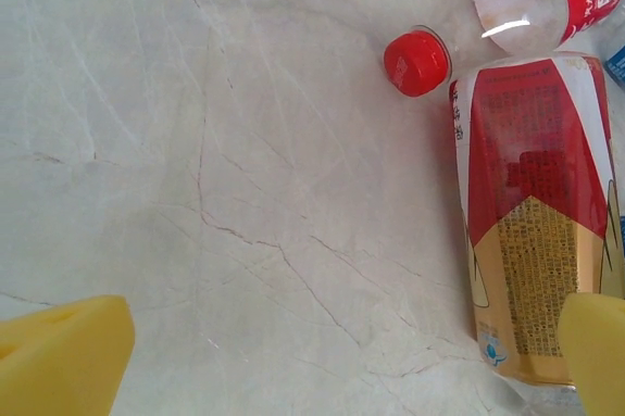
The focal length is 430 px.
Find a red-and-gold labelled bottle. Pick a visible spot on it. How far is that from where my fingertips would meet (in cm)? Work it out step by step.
Where the fingertips would meet: at (345, 318), depth ≈ 9.3 cm
Red-and-gold labelled bottle: at (538, 242), depth ≈ 17.6 cm
Ahead = object depth - fingertip depth = 17.6 - 9.3 = 8.3 cm
Right of the fingertips ≈ 8.1 cm
Down from the fingertips ≈ 0.0 cm
Straight-line distance = √(ahead² + right² + down²) = √(8.3² + 8.1² + 0.0²) = 11.6 cm
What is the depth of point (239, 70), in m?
0.194
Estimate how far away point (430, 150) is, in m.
0.230
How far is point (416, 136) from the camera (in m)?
0.228
